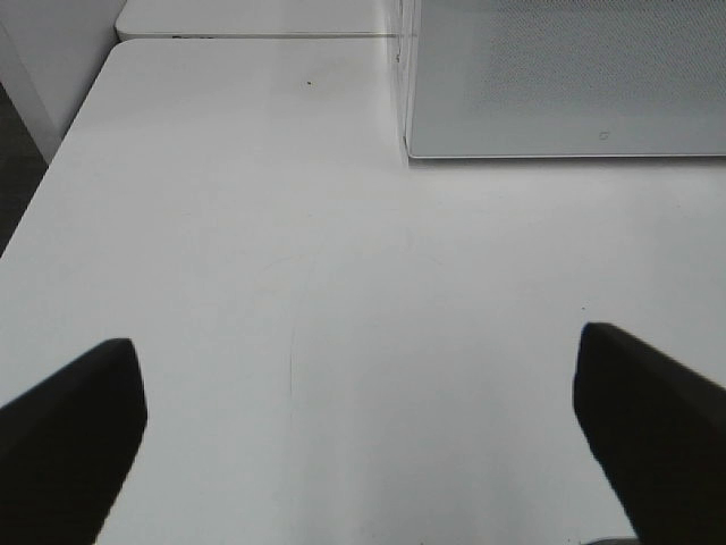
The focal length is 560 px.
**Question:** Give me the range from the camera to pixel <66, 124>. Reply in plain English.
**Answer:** The z-distance from the camera to pixel <66, 124> is 59.4 cm.

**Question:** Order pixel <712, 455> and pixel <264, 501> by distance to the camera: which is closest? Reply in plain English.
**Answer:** Comparing pixel <712, 455> with pixel <264, 501>, the nearer to the camera is pixel <712, 455>.

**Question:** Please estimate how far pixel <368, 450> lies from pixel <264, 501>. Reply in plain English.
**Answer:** Between pixel <368, 450> and pixel <264, 501>, the distance is 7.1 cm.

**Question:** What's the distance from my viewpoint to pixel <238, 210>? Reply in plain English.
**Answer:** In camera coordinates, pixel <238, 210> has a depth of 50.9 cm.

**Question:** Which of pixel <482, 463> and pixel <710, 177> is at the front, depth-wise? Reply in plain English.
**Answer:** Comparing pixel <482, 463> and pixel <710, 177>, the smaller distance from the camera belongs to pixel <482, 463>.

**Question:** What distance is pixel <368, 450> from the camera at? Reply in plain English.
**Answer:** The camera is separated from pixel <368, 450> by 36.7 cm.

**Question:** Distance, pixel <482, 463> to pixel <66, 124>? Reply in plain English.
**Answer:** The distance of pixel <482, 463> from pixel <66, 124> is about 52.6 cm.

